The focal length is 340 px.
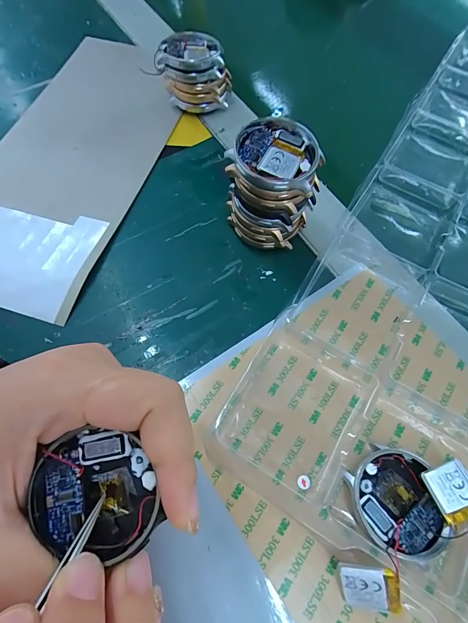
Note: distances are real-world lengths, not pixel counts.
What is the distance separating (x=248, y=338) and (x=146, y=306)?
0.07 m

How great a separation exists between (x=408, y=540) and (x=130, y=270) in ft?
0.68

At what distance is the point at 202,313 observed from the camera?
0.694ft

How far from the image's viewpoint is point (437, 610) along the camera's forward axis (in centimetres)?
14.9

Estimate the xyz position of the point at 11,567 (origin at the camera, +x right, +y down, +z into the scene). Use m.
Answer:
(-0.065, 0.075, 0.100)

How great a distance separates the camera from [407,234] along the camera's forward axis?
0.763 feet

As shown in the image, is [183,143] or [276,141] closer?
[276,141]

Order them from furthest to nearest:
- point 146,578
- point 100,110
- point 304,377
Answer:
point 100,110 > point 304,377 > point 146,578

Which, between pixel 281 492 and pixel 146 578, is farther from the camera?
pixel 281 492

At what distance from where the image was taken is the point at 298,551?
0.16m

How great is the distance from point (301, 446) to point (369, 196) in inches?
7.01

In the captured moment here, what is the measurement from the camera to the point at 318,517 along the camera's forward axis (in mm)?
164

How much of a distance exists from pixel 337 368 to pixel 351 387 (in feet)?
0.04

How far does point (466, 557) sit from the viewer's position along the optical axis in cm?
15.5

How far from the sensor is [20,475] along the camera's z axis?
111mm

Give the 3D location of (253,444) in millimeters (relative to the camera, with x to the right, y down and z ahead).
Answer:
(10, 69, 179)

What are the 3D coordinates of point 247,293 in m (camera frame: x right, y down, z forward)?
(0.008, -0.011, 0.216)

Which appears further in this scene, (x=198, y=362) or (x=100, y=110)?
(x=100, y=110)

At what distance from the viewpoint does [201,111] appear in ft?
0.92

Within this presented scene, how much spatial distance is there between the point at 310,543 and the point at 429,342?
4.95 inches

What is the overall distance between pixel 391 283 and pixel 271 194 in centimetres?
9.8

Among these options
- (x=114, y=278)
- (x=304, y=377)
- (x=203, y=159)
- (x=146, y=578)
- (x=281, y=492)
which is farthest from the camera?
(x=203, y=159)

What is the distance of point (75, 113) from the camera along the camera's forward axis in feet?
0.97
